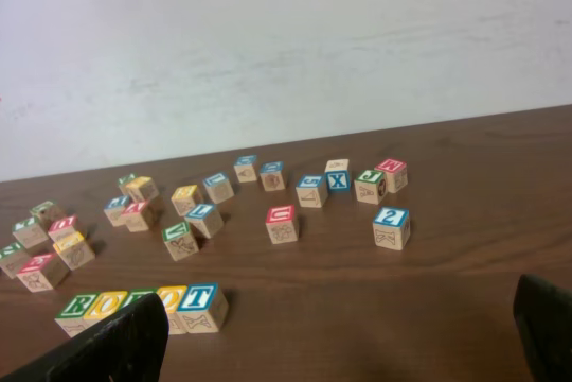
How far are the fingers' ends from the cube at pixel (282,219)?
288 mm from the fingertips.
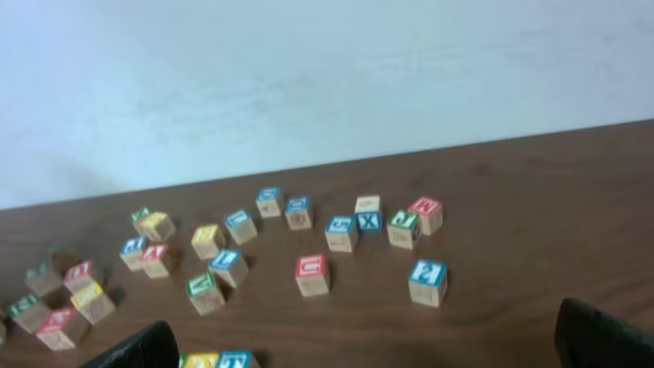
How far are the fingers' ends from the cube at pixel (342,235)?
344 mm from the fingertips.
